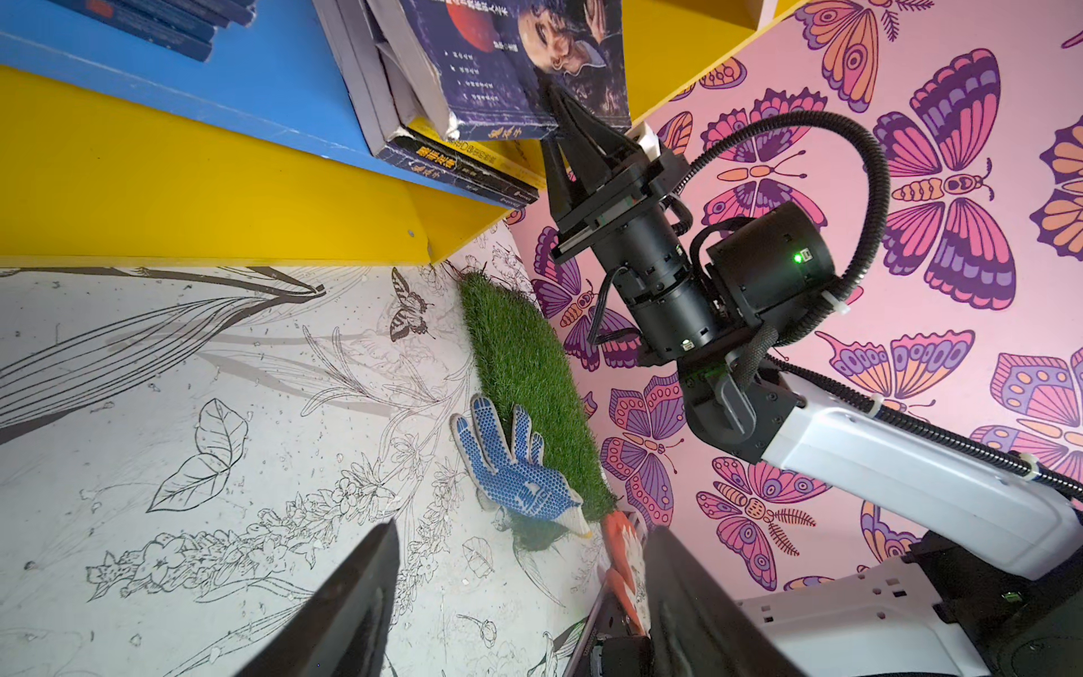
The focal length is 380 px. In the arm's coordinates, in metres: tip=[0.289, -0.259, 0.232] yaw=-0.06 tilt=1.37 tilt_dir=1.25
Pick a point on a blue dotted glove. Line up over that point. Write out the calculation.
Blue dotted glove: at (520, 485)
Where the gripper would land: (165, 643)
Gap right in the picture ≈ 0.246 m
Gap up in the picture ≈ 0.149 m
Picture right, in the arm's axes = (cos(yaw), sin(yaw)) = (cos(-0.06), sin(-0.06)) = (0.998, -0.060)
Picture up, in the arm's axes = (-sin(yaw), cos(yaw)) = (0.060, 0.998)
Move = gap right × picture right + gap up × picture up = 0.246 × (0.998, -0.060) + 0.149 × (0.060, 0.998) = (0.254, 0.134) m
Goal = tip + move = (0.289, -0.259) + (0.254, 0.134) = (0.543, -0.125) m
Distance to move = √(0.254² + 0.134²) = 0.287 m
Lined up already (within 0.02 m)? 0.287 ≥ 0.02, so no
